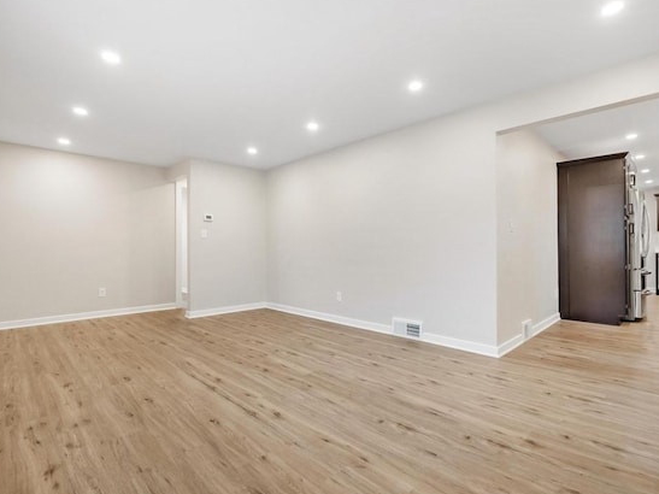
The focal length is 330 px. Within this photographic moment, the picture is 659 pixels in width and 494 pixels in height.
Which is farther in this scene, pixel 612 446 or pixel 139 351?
pixel 139 351

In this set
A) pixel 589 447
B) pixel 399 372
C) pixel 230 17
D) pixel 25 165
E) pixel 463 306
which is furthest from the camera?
pixel 25 165

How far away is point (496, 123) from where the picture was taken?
3.15 meters

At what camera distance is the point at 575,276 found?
15.4 feet

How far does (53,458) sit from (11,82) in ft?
10.0

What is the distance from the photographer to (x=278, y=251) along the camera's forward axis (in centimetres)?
591

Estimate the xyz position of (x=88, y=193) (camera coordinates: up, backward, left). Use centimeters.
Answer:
(82, -537, 367)

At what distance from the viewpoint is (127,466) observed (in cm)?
168

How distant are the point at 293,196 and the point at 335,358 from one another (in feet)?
10.3

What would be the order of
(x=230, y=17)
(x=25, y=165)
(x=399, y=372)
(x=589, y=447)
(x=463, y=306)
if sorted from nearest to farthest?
(x=589, y=447), (x=230, y=17), (x=399, y=372), (x=463, y=306), (x=25, y=165)

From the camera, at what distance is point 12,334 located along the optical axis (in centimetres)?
441

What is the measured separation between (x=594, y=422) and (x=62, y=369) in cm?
415

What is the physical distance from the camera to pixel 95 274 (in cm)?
538

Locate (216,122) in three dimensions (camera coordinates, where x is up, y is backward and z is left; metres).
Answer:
(1.42, -3.89, 1.27)

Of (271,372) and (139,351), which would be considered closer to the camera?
(271,372)

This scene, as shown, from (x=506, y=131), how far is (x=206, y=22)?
2.70 m

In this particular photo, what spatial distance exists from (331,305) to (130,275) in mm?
3411

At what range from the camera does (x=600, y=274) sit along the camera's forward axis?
4.47 m

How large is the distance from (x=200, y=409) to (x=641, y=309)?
5851mm

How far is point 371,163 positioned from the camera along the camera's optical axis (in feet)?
14.3

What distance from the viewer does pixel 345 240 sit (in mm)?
4710

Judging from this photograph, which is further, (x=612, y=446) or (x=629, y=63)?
(x=629, y=63)

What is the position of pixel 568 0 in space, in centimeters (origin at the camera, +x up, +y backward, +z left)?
(144, -188, -140)
